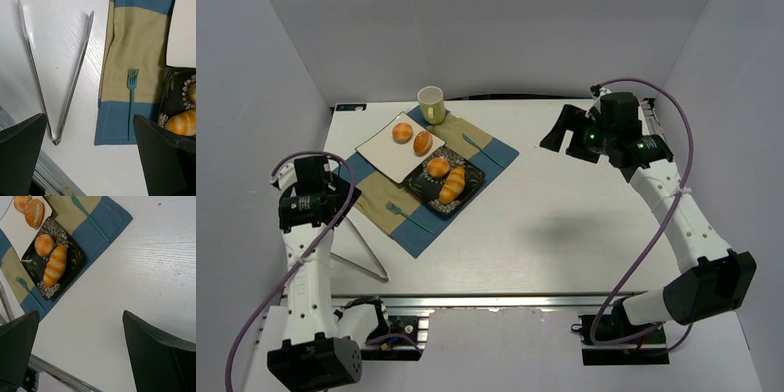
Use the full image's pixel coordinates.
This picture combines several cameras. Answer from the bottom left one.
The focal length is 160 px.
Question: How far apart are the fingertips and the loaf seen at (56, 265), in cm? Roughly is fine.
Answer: 33

